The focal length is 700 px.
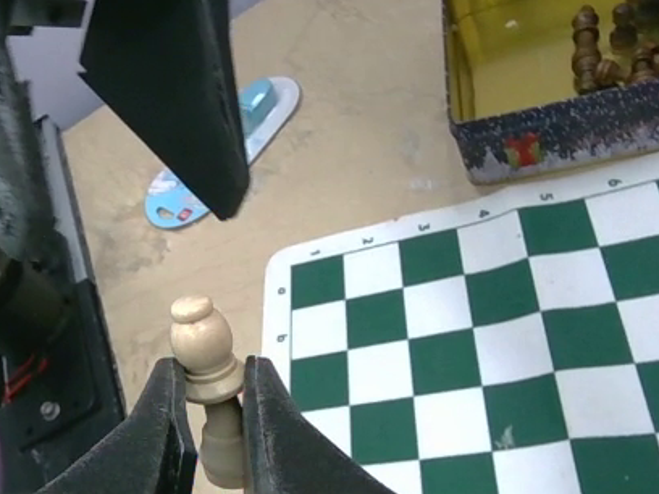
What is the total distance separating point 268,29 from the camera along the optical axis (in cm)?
67.2

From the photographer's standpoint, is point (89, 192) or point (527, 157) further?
point (89, 192)

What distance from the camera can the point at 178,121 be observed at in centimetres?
17.9

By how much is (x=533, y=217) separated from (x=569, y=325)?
0.248ft

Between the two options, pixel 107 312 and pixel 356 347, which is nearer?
pixel 356 347

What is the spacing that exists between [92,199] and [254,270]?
0.696 ft

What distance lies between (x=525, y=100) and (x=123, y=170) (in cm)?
34.2

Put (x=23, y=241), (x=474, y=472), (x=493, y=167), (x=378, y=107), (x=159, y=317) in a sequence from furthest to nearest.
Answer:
(x=378, y=107) > (x=159, y=317) > (x=493, y=167) > (x=474, y=472) > (x=23, y=241)

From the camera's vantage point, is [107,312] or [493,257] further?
[107,312]

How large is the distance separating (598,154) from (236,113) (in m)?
0.33

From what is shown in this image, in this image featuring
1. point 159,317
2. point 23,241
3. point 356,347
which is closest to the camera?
point 23,241

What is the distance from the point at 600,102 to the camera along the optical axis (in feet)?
1.35

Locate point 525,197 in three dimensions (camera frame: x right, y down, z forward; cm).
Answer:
(11.6, -2.9, 44.8)

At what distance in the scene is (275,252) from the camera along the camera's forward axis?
19.61 inches

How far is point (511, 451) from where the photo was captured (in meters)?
0.36

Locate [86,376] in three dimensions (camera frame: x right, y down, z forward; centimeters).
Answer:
(-17.2, 9.2, 47.4)

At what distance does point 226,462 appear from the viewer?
140 millimetres

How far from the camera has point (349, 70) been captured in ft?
1.94

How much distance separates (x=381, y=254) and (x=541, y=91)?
0.518ft

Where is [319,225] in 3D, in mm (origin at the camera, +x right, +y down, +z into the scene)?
(-9, -15, 498)

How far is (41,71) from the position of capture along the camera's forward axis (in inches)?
27.28

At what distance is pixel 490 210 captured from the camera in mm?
454

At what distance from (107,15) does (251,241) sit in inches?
12.97
